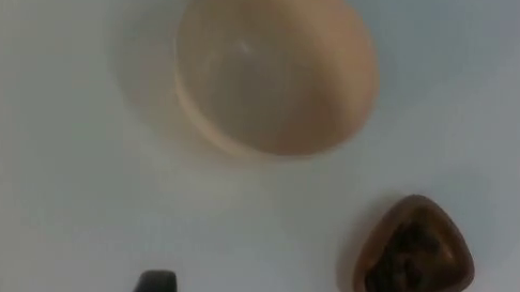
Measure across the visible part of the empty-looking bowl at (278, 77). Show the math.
Physical size ≈ 13.6 cm
Opposite edges: (177, 59), (375, 59)
Size in pixels = 375 - 177 = 198 px
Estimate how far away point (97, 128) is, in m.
0.460
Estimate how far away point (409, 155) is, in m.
0.518
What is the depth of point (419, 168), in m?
0.517
